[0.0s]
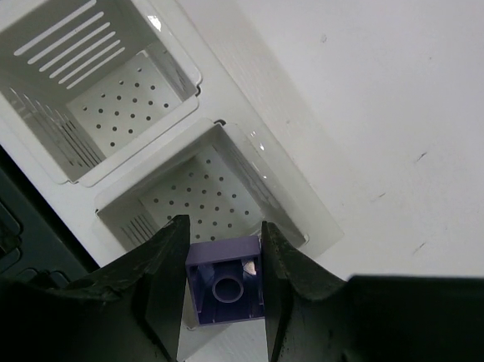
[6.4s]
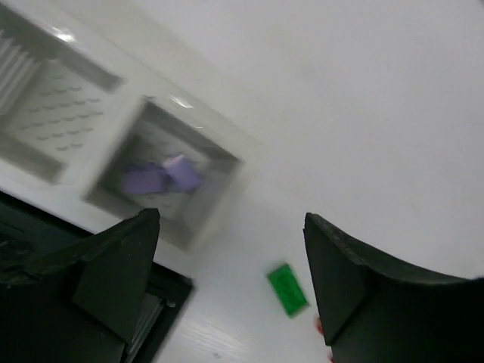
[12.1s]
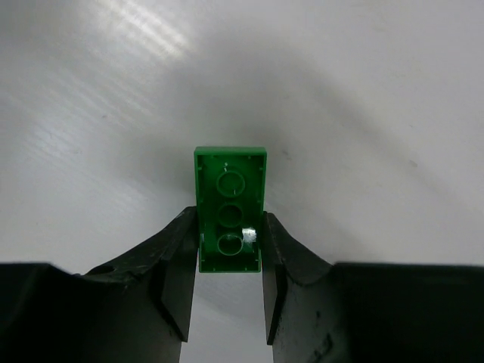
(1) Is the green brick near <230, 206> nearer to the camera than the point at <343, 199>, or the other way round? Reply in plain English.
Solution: Pretty sure it's the green brick near <230, 206>.
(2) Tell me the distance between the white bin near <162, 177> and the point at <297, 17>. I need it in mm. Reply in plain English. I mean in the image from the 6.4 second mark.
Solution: Looks like 245 millimeters.
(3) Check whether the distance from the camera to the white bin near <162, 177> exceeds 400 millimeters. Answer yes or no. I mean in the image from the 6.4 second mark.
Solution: No
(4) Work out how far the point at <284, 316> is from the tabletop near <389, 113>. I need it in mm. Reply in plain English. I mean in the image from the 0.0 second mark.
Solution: Best guess: 288 millimeters.
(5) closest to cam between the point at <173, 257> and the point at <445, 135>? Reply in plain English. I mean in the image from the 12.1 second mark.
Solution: It's the point at <173, 257>.
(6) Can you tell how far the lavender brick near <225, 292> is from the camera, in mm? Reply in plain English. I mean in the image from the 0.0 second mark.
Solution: 133 millimeters.
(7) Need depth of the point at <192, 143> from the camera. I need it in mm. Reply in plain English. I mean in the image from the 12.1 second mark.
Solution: About 158 millimeters.
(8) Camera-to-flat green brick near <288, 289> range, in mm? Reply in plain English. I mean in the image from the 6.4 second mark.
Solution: Around 366 millimeters.
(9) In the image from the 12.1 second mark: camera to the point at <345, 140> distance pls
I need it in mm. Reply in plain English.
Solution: The depth is 168 millimeters.
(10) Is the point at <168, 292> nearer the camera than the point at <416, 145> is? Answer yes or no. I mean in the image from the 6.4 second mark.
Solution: Yes
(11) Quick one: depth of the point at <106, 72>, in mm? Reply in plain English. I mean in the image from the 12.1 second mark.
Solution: Its depth is about 141 millimeters.
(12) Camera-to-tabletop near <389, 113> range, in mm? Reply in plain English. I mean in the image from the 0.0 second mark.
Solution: Approximately 307 millimeters.
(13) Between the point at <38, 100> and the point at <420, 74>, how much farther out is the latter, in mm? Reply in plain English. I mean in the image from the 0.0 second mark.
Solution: Depth difference is 118 millimeters.
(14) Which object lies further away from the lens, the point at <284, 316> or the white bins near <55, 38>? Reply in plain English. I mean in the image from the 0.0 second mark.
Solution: The white bins near <55, 38>.
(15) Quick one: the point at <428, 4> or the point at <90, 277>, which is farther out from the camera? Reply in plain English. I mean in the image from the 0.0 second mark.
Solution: Farther: the point at <428, 4>
